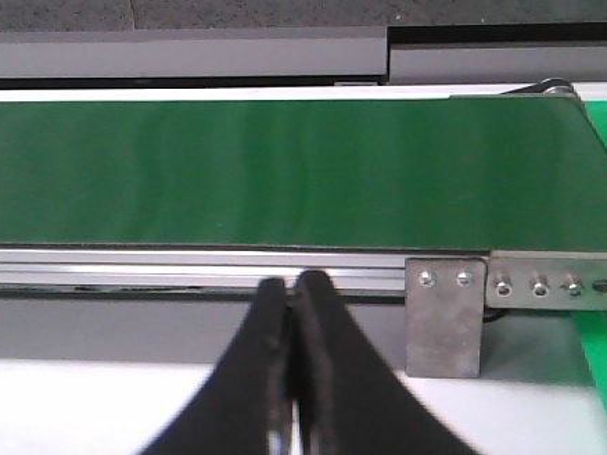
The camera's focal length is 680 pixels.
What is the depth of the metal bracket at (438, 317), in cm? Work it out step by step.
Real size ≈ 3.3 cm
Endpoints: (406, 317), (481, 317)
Size in the image = 481 − 406 = 75 px
Distance from the camera = focal length × real size / size in the image = 680 × 3.3 / 75 = 29.9 cm
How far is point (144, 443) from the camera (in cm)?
30.2
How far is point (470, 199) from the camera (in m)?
0.327
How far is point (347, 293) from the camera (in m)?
0.310
